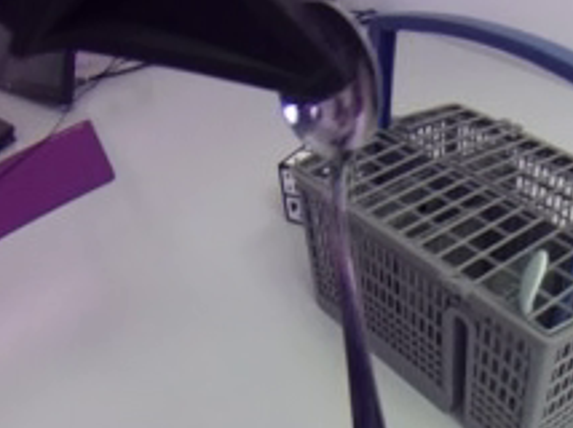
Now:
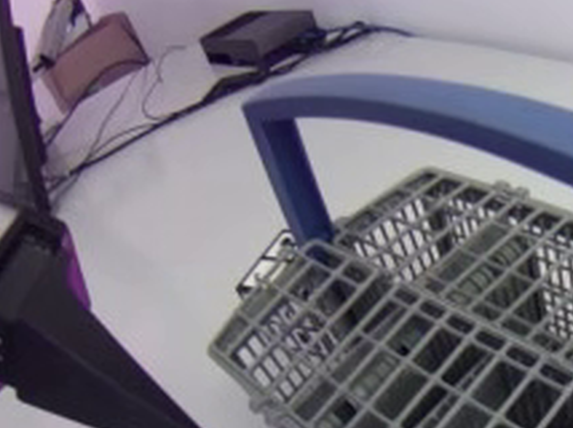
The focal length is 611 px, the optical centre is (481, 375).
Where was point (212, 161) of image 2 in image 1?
[235, 92]
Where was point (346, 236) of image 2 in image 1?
[398, 127]
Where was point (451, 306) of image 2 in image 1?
[466, 171]
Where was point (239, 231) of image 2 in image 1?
[260, 144]
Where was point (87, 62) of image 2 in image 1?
out of view
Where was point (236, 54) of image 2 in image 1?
hidden
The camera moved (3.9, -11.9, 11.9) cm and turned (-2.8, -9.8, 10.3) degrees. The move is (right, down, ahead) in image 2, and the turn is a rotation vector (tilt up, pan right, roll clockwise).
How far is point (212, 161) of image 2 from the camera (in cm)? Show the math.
In image 1: (235, 92)
Lens distortion: too large to triangulate
Depth ≈ 64.7 cm
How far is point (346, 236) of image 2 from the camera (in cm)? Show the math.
In image 1: (398, 127)
Lens distortion: too large to triangulate
Depth ≈ 27.5 cm
